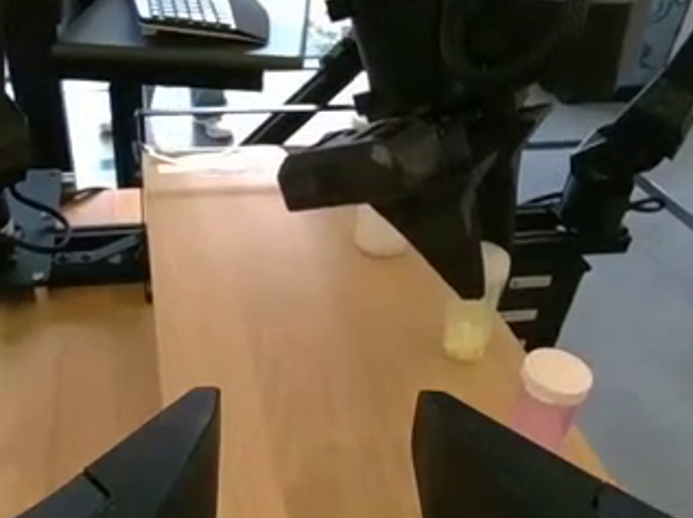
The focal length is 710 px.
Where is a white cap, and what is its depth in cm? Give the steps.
Pixel: (558, 379)
Edges: (523, 377), (591, 377)
Span in the image = 591 - 523 = 68 px
Physical span ≈ 2.7 cm
Depth = focal length × physical span / span in the image = 710 × 2.7 / 68 = 28.2 cm
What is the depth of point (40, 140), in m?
1.09
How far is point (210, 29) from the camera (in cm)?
100.1
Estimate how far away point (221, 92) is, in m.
1.02
